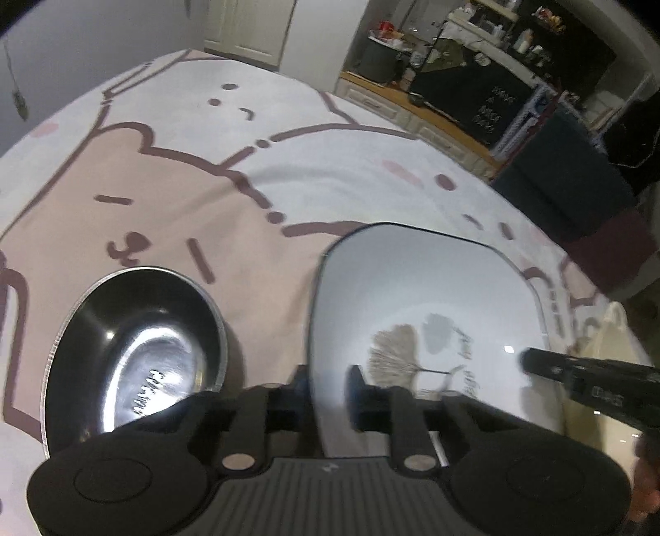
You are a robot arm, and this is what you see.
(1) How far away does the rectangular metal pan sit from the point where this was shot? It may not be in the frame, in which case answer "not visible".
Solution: not visible
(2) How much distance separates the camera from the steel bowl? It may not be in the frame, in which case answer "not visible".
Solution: 14.9 centimeters
